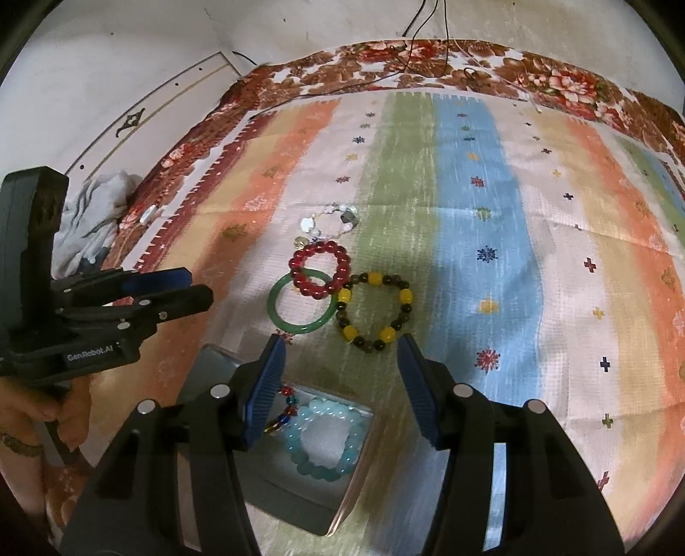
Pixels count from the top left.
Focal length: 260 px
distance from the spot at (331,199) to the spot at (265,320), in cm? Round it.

18cm

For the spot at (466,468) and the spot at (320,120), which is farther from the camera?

The spot at (320,120)

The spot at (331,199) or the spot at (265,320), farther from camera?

The spot at (331,199)

